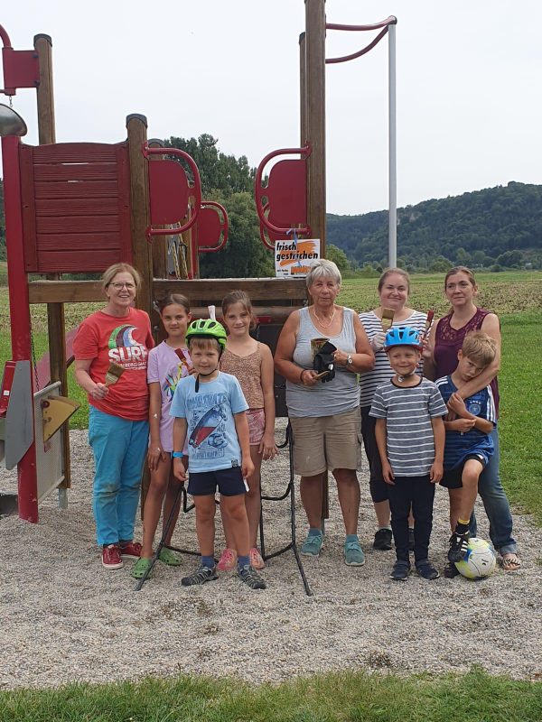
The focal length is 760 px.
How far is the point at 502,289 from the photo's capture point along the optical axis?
4062 cm

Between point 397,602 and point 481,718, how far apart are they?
128 cm

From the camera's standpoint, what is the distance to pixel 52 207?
17.3 feet

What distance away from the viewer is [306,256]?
5336mm

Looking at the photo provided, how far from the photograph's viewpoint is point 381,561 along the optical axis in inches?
191

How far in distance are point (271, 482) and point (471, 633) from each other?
3.95 metres

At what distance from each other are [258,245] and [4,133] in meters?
31.0

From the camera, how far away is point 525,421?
413 inches

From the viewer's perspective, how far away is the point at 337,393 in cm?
473

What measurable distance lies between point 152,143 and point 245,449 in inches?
156

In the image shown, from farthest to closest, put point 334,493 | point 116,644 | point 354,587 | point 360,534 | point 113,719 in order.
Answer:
1. point 334,493
2. point 360,534
3. point 354,587
4. point 116,644
5. point 113,719

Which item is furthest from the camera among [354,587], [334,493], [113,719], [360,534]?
[334,493]

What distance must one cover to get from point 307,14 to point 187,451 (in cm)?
302

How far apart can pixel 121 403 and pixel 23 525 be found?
1.78 m

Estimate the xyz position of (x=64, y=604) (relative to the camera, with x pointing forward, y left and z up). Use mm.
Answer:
(4215, 1139, -1344)

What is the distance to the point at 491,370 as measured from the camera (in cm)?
446

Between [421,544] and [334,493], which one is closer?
[421,544]

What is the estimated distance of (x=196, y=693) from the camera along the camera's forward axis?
3.09 m

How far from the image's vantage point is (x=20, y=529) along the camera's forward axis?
18.6 ft

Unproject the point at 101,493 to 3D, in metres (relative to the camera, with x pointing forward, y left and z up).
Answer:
(4.74, 1.05, -0.82)

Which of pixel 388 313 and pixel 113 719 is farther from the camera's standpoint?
pixel 388 313

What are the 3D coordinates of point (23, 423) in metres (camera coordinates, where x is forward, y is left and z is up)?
(5.32, 1.73, -0.44)

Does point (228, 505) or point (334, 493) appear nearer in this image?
point (228, 505)
